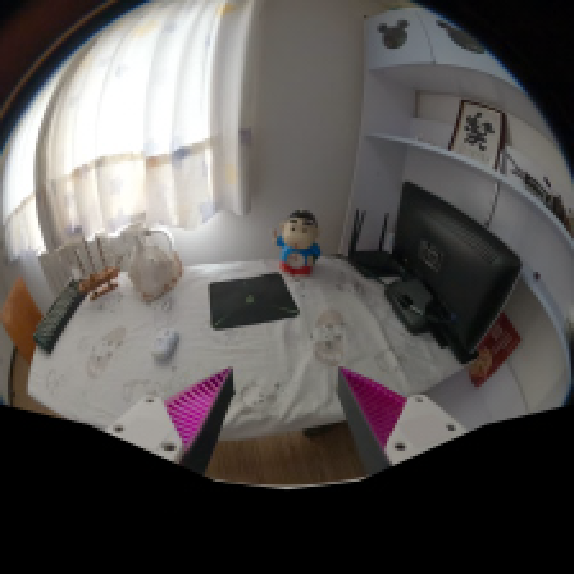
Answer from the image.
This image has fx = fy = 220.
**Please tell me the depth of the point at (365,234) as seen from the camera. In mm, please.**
1111 millimeters from the camera.

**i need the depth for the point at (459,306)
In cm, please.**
Roughly 47.3 centimeters from the viewpoint.

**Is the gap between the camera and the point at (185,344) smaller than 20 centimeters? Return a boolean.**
False

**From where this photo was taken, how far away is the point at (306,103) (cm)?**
Somewhere near 68.3 centimeters.

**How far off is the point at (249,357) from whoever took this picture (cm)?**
That's 52.1 centimeters.

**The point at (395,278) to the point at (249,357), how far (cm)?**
66.8 centimeters or so.

